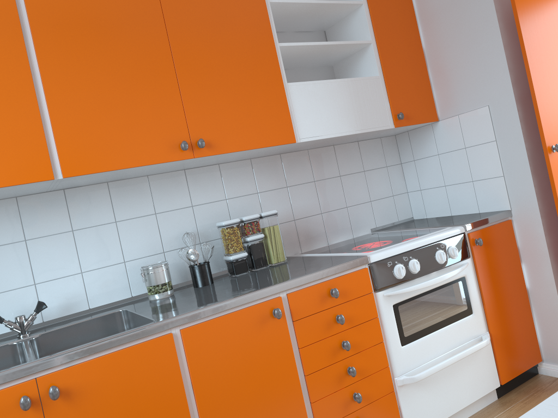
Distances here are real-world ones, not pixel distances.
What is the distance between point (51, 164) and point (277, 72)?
1080mm

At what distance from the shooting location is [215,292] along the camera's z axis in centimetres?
191

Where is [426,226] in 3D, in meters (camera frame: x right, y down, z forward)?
(0.86, 0.12, 2.57)

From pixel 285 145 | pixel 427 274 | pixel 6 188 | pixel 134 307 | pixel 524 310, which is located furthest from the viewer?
pixel 524 310

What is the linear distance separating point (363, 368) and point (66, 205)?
56.0 inches

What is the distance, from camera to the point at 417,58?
2.72m

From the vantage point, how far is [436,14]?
8.68 feet

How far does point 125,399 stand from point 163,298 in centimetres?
59

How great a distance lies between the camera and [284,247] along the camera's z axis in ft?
7.71

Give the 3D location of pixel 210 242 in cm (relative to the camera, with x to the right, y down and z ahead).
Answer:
(-27, 19, 239)

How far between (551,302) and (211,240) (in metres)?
1.71

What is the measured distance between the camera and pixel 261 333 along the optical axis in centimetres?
173

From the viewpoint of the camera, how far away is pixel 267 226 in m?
2.32

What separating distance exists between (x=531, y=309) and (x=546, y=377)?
1.11 ft

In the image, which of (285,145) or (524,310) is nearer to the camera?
(285,145)

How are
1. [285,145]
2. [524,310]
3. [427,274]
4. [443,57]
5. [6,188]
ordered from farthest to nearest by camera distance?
1. [443,57]
2. [524,310]
3. [285,145]
4. [427,274]
5. [6,188]

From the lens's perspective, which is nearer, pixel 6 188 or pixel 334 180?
pixel 6 188

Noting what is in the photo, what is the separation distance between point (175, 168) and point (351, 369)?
3.84 ft

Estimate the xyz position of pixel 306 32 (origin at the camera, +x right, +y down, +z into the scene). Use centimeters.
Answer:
(25, -100, 282)

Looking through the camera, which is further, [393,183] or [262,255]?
[393,183]

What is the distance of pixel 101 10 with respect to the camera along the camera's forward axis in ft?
6.20

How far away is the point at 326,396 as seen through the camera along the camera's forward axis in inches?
72.3

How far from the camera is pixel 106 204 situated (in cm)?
217
